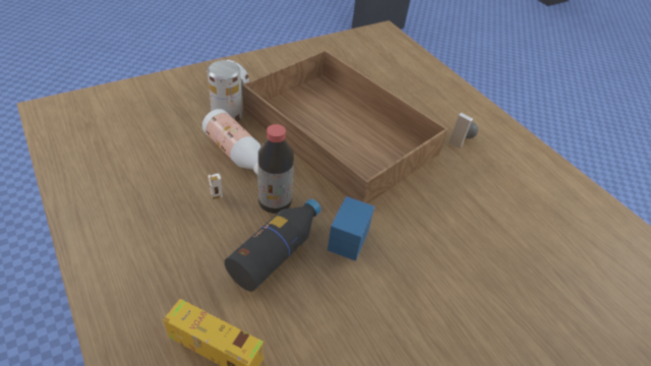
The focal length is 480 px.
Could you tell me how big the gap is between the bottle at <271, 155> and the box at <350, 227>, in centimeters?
10.0
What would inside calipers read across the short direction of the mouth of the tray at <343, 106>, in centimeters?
23.5
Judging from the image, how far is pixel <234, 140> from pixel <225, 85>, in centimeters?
12.5
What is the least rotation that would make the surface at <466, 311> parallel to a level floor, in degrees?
0
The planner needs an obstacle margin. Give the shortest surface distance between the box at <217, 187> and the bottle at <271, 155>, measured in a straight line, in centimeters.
6.7
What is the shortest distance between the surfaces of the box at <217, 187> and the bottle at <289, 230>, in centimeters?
12.4
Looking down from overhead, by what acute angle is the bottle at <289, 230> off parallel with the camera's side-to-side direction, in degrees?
53
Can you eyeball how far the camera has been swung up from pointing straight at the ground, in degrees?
44
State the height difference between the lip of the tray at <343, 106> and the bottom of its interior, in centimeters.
6.7
